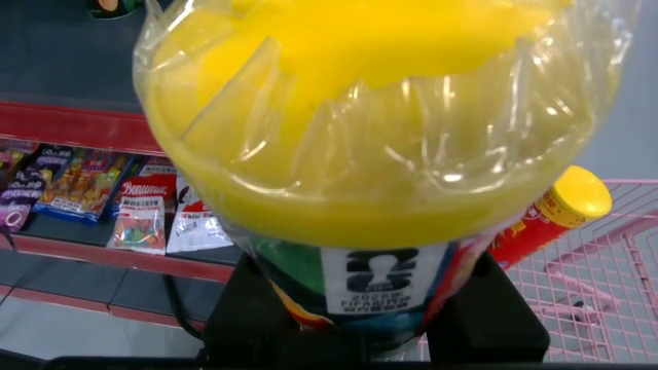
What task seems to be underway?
Moving packaged snacks at store shelves
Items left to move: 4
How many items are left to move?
There are 4 items left to move.
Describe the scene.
A black gripper holds a container with a yellow, plastic-wrapped top close to the camera. Behind it on the left are dark shelves with red edges holding colorful snack packets. On the right are a red can with a yellow lid and a pink wire basket or cart.
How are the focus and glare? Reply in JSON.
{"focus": "slightly soft", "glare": "bright reflections on the plastic wrap"}
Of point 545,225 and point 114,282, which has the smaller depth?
point 545,225
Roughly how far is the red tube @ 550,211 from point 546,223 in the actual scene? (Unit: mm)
~23mm
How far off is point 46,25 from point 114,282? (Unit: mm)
~882mm
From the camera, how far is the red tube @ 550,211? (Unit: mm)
~393mm
